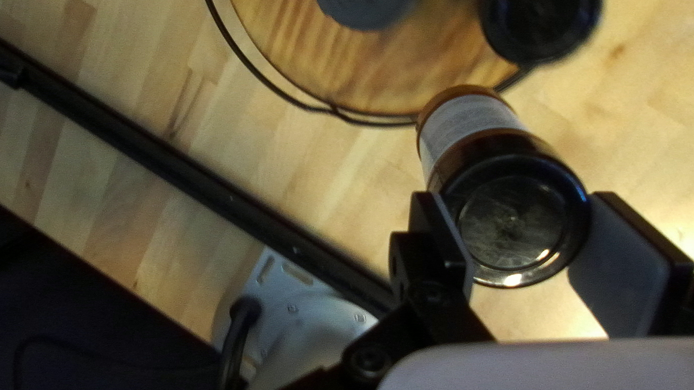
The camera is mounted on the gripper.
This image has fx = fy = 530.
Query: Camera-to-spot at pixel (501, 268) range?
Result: roughly 16.3 centimeters
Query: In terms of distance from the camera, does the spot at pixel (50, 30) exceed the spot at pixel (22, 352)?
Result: no
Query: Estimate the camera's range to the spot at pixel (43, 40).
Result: roughly 41.6 centimeters
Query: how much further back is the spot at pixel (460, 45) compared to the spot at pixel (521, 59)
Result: roughly 10.6 centimeters
